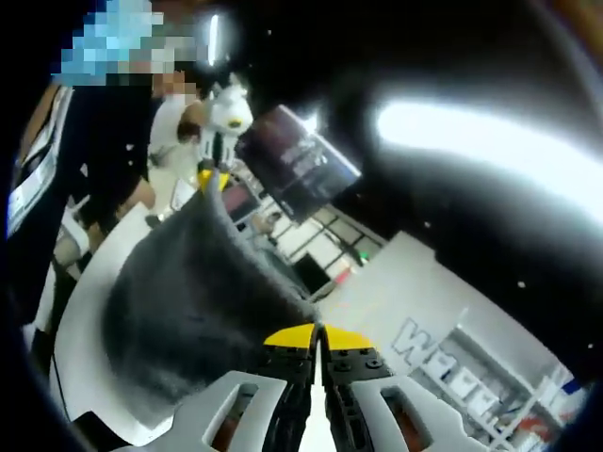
Prompt: Guess how far pixel 280,233 is from the lens.
Response: 575.6 cm.

Prompt: In this picture, how far from the camera is pixel 287,175?
Response: 82.9 cm.

Prompt: So how far away from us is pixel 210,169 in this picture?
Response: 30.0 cm.

Prompt: Depth to pixel 212,178, please.
Response: 29.6 cm.

Prompt: Is pixel 178,194 less than 52 cm away from where the picture was taken?
Response: No.

Prompt: Find the distance between pixel 404,242 and the camera.
Response: 305.8 cm.

Prompt: What's the z-distance of pixel 392,300 from the camera?
Response: 262.8 cm.

